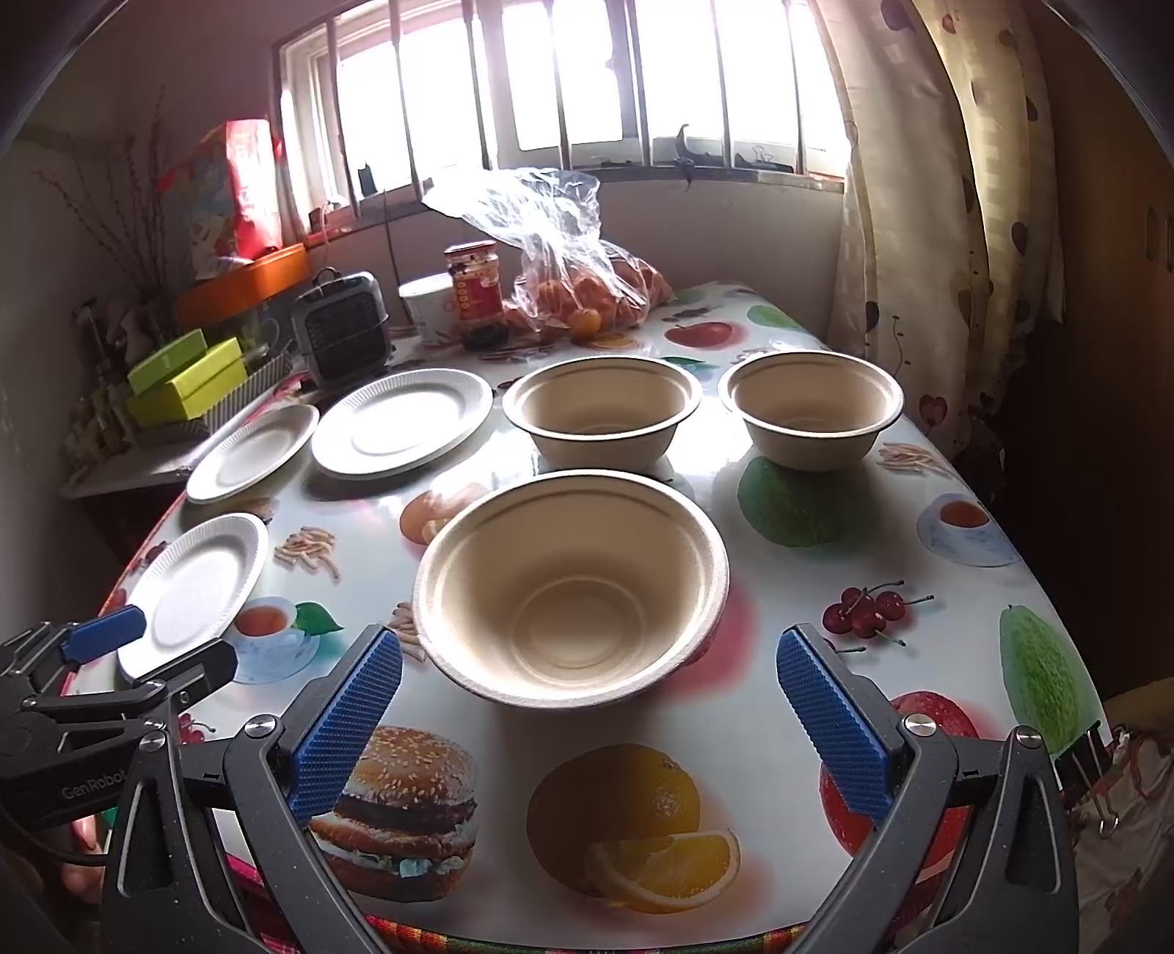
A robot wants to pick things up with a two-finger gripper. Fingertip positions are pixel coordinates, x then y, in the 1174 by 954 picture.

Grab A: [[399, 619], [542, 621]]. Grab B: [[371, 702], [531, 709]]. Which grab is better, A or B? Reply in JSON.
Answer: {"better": "A", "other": "finger_hits_object"}

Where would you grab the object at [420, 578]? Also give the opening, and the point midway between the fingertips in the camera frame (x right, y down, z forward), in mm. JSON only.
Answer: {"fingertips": [[414, 634], [524, 617]], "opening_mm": 54, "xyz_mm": [-55, 60, 199]}

